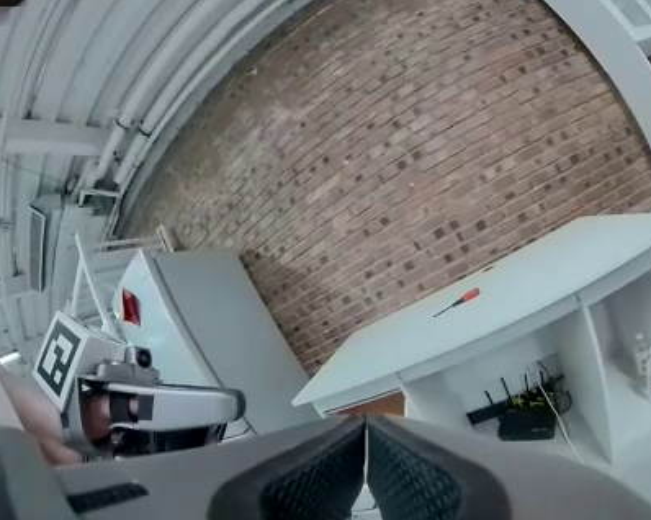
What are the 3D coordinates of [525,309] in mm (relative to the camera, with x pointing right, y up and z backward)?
(417, -95, -407)

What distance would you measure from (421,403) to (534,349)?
632 millimetres

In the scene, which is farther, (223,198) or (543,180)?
(223,198)

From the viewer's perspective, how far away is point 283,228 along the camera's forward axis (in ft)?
4.461

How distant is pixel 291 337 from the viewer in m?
1.418

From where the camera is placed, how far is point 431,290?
106.2 centimetres

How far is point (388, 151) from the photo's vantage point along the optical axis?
1.093m

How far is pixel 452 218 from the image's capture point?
0.999m

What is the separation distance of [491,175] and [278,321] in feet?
4.416

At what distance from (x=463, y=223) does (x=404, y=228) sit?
0.266 m

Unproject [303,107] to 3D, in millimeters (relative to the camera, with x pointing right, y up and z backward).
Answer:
(-135, 820, -1254)

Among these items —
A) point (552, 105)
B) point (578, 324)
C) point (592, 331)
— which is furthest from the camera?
point (552, 105)

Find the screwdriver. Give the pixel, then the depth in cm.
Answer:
(462,300), 69.2 cm

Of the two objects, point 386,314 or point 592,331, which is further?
point 386,314

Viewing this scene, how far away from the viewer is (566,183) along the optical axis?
29.97 inches

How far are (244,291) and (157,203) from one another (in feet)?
3.988

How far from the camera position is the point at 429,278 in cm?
106.3

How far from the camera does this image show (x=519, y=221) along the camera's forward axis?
0.871 meters
